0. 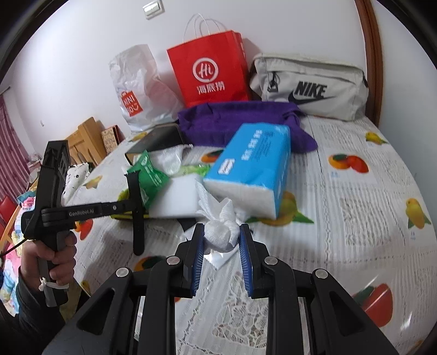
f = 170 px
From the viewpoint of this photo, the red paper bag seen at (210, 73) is 444 mm away.
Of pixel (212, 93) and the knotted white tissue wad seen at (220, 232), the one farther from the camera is pixel (212, 93).
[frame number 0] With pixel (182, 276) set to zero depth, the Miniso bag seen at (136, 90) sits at 375 mm.
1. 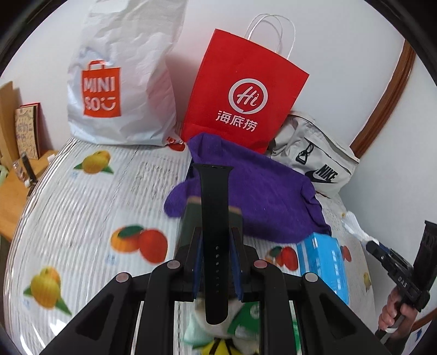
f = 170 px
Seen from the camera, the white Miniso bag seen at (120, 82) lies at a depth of 182 mm.
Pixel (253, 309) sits 150 mm from the camera.
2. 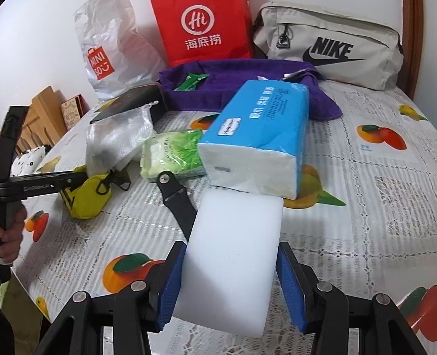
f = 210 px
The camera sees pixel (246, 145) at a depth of 164 mm.
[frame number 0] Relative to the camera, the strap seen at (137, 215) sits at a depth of 222 mm.
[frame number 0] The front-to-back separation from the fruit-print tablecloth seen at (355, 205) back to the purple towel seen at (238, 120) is 262 mm.
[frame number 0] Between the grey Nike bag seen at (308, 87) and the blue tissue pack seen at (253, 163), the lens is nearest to the blue tissue pack.
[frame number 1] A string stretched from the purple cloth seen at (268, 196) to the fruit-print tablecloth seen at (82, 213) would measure 362 mm.
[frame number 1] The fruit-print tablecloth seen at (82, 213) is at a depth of 195 mm.
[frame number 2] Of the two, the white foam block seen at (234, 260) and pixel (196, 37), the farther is pixel (196, 37).
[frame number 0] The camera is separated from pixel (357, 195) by 189 mm.
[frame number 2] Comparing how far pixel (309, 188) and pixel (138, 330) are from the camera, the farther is pixel (309, 188).
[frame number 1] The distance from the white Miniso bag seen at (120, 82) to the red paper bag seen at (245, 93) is 242 mm.
